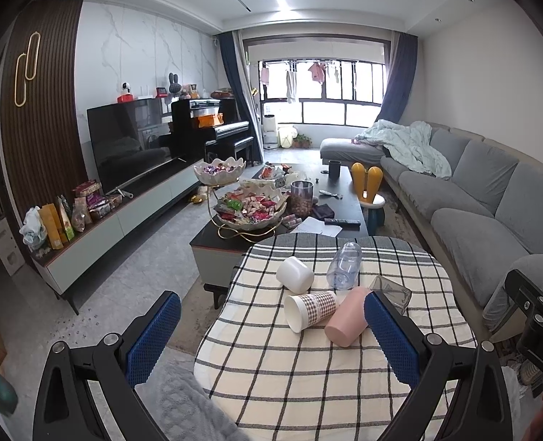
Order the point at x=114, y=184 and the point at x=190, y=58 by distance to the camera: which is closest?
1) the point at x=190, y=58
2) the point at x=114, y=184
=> 2) the point at x=114, y=184
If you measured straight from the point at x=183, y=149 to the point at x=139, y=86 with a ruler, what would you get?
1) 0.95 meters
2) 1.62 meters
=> 1) 0.95 meters
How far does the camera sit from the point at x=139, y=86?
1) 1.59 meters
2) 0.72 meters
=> 1) 1.59 meters
